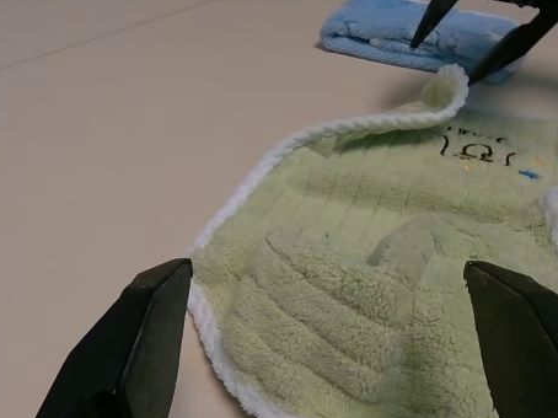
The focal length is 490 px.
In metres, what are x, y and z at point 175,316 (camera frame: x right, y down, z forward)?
(-0.023, 0.024, 0.106)

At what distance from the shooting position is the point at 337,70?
0.432 metres

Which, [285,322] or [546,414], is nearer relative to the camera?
[546,414]

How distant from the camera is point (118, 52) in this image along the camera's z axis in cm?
44.0

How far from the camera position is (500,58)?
32.4cm

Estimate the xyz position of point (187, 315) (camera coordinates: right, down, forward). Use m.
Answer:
(-0.038, 0.044, 0.200)

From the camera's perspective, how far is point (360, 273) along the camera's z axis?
0.161 metres

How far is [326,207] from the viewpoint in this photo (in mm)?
264

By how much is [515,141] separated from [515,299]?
0.269 meters

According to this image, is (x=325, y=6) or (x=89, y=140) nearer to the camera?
(x=89, y=140)

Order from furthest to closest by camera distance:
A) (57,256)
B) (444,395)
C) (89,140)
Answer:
(89,140)
(57,256)
(444,395)

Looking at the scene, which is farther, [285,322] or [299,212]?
[299,212]

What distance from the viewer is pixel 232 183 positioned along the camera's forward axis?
0.914 ft

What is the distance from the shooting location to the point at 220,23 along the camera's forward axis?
523 mm

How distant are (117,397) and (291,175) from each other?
218mm

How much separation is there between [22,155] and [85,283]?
0.413ft

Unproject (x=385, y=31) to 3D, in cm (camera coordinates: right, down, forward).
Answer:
(9.8, -16.2, 44.7)

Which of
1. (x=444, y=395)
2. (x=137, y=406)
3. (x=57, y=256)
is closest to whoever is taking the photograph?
(x=137, y=406)

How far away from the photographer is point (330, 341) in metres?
0.162

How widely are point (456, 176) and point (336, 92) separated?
0.143m

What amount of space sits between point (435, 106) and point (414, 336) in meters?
0.204

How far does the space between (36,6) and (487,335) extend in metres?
0.598

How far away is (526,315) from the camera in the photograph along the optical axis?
3.63 inches
